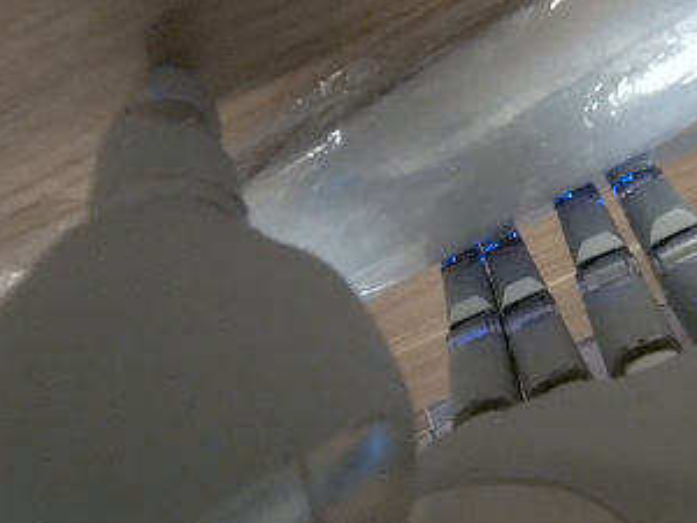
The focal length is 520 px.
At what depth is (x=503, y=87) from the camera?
0.107 metres

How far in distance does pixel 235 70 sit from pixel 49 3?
0.034 meters

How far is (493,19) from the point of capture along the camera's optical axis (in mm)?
111

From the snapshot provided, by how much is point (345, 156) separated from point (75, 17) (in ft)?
0.182

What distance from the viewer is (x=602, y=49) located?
10.3 cm

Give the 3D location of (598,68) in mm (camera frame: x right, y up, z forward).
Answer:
(55, 40, 104)

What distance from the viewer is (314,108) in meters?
0.140

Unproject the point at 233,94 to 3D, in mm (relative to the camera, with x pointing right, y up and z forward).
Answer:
(-26, 38, 139)

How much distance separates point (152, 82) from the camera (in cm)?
12.5

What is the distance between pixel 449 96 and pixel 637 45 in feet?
0.142

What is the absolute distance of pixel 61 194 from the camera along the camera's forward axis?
0.526ft

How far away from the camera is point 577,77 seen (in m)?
0.106

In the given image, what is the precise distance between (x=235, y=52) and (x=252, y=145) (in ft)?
0.086

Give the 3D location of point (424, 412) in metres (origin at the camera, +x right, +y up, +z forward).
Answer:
(0.075, -0.133, 0.496)

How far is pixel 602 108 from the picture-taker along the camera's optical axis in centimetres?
10.6

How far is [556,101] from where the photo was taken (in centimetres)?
10.7
